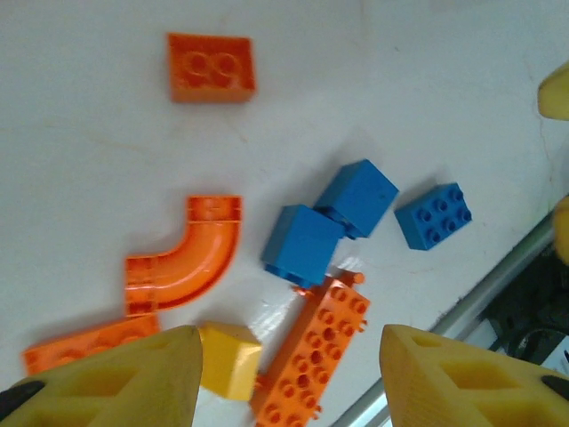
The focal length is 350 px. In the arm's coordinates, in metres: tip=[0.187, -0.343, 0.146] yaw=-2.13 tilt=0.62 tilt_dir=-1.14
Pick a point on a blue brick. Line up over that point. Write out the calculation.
Blue brick: pixel (436, 215)
Going straight down, the gripper lands at: (218, 286)
Offset right in the image ≈ 0.152 m
Offset up in the image ≈ 0.041 m
Image right, in the arm's axes = (cos(yaw), sin(yaw)) = (cos(-2.13), sin(-2.13)) = (-0.531, -0.848)
Image up, in the arm's axes = (-sin(yaw), cos(yaw)) = (0.848, -0.531)
Move = offset right × image right + offset up × image up = 0.152 × (-0.531, -0.848) + 0.041 × (0.848, -0.531) = (-0.046, -0.151) m
Goal = tip + move = (0.187, -0.343) + (-0.046, -0.151) = (0.141, -0.494) m
Distance to move = √((-0.046)² + (-0.151)²) = 0.158 m
Lined up to begin with (within 0.02 m)? 0.158 ≥ 0.02, so no
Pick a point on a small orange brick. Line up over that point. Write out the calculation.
Small orange brick: pixel (212, 67)
Going straight down, the gripper lands at: (218, 286)
Offset right in the image ≈ -0.005 m
Offset up in the image ≈ 0.123 m
Image right, in the arm's axes = (cos(yaw), sin(yaw)) = (cos(-2.13), sin(-2.13)) = (-0.531, -0.848)
Image up, in the arm's axes = (-sin(yaw), cos(yaw)) = (0.848, -0.531)
Move = offset right × image right + offset up × image up = -0.005 × (-0.531, -0.848) + 0.123 × (0.848, -0.531) = (0.107, -0.061) m
Goal = tip + move = (0.187, -0.343) + (0.107, -0.061) = (0.294, -0.404) m
Distance to move = √(0.107² + (-0.061)²) = 0.123 m
Lined up to begin with (within 0.02 m)? 0.123 ≥ 0.02, so no
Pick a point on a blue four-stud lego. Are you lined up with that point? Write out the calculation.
Blue four-stud lego: pixel (300, 245)
Going straight down, the gripper lands at: (218, 286)
Offset right in the image ≈ 0.043 m
Offset up in the image ≈ 0.023 m
Image right, in the arm's axes = (cos(yaw), sin(yaw)) = (cos(-2.13), sin(-2.13)) = (-0.531, -0.848)
Image up, in the arm's axes = (-sin(yaw), cos(yaw)) = (0.848, -0.531)
Move = offset right × image right + offset up × image up = 0.043 × (-0.531, -0.848) + 0.023 × (0.848, -0.531) = (-0.003, -0.049) m
Goal = tip + move = (0.187, -0.343) + (-0.003, -0.049) = (0.184, -0.392) m
Distance to move = √((-0.003)² + (-0.049)²) = 0.049 m
Lined up (within 0.02 m)? 0.049 ≥ 0.02, so no
